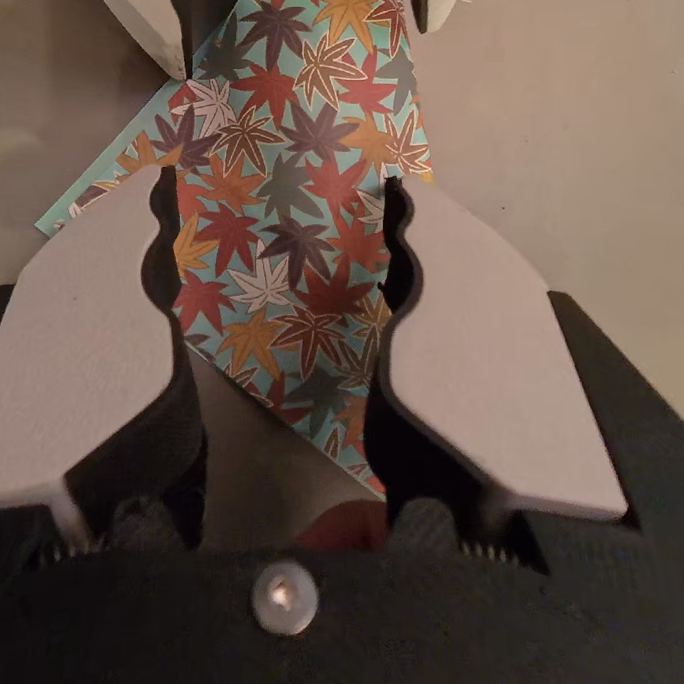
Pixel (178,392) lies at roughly 2.9 in from the camera.
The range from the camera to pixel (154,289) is 3.7 in.
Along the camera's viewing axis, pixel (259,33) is 5.0 in out.
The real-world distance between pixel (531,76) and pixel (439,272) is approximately 4.1 in.
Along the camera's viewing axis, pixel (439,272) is 3.8 in out.
